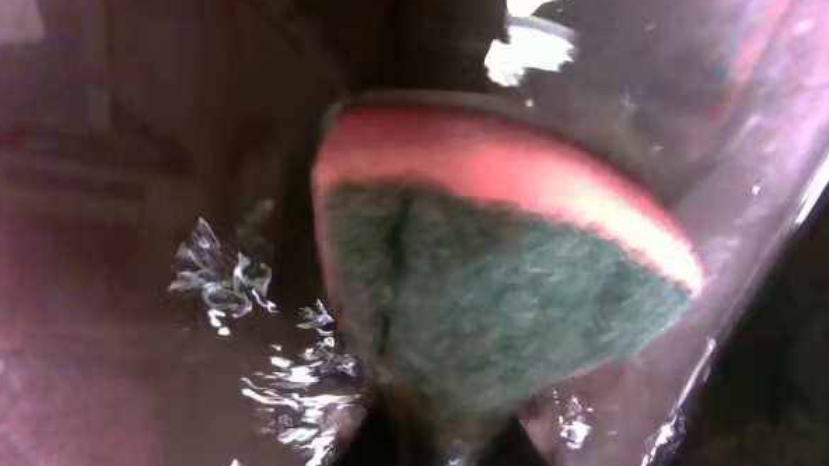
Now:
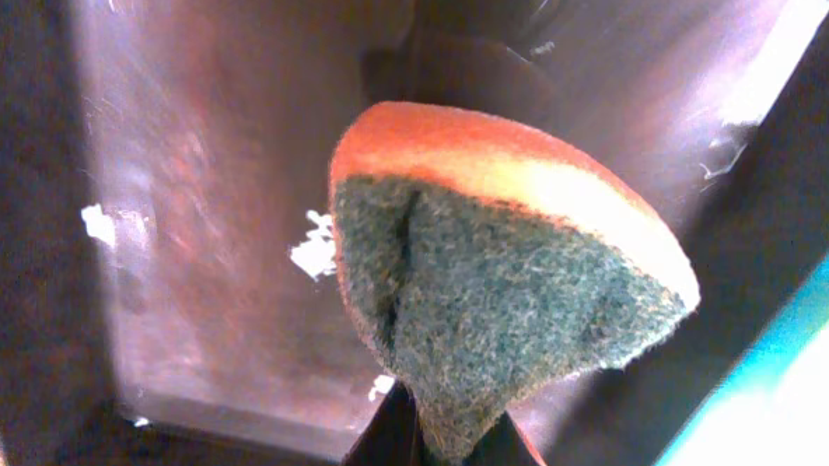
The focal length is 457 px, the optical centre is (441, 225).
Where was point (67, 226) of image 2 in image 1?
out of view
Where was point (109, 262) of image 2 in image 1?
out of view
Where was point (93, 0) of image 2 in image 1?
out of view
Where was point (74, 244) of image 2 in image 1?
out of view
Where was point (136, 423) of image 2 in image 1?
out of view
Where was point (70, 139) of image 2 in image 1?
out of view
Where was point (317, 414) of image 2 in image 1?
out of view
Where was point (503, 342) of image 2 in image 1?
moved
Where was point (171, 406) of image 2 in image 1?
out of view
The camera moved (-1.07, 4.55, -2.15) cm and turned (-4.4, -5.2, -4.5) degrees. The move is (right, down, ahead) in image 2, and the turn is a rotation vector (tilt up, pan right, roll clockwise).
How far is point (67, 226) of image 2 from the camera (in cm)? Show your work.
In image 1: out of view, so can't triangulate
Depth by eye ≈ 13.3 cm
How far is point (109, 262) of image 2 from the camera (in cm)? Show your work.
In image 1: out of view, so can't triangulate
Depth by eye ≈ 14.4 cm
